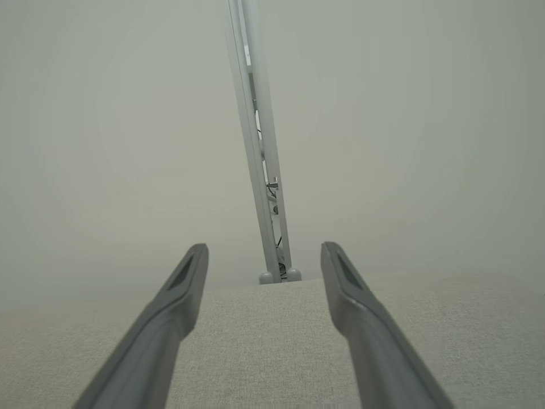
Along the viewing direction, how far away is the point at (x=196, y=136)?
Approximately 0.659 metres.
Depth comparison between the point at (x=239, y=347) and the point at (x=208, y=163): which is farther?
The point at (x=208, y=163).
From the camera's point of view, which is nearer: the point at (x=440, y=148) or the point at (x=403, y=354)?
The point at (x=403, y=354).
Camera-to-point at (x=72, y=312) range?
Approximately 0.454 metres.
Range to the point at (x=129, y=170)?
Approximately 0.673 metres.
